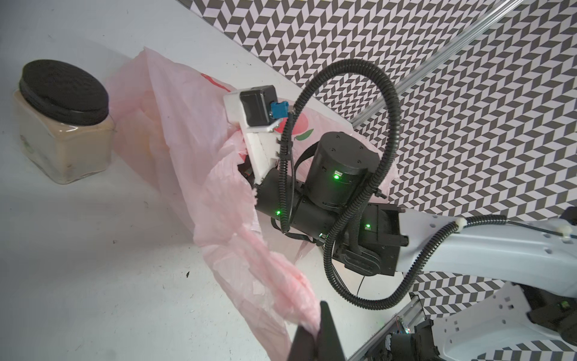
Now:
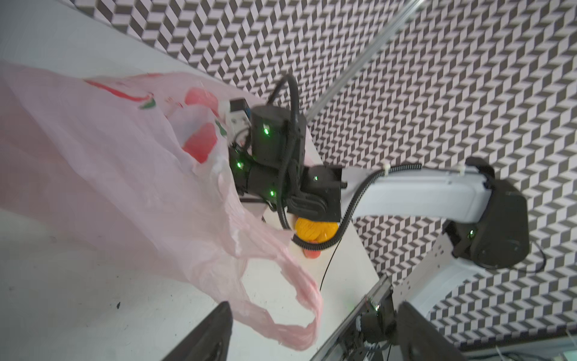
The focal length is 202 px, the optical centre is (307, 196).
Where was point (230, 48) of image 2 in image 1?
[297, 46]
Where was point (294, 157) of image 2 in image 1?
moved
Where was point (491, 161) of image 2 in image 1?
[568, 198]
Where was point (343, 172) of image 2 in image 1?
moved
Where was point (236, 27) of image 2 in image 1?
[307, 26]
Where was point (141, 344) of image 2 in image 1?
[201, 315]
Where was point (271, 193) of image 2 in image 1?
moved
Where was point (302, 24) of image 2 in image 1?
[372, 27]
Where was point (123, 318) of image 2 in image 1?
[190, 287]
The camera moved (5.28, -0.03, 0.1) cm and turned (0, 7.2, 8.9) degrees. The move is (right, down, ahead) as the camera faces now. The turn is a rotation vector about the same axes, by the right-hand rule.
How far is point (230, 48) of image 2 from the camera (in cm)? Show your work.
Match in image 1: (297, 46)
Lens distortion: small, but non-square pixels can throw off triangulation
Estimated depth: about 55.9 cm
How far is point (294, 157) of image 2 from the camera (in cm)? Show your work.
Match in image 1: it moved, so can't triangulate
Estimated depth: about 26.5 cm
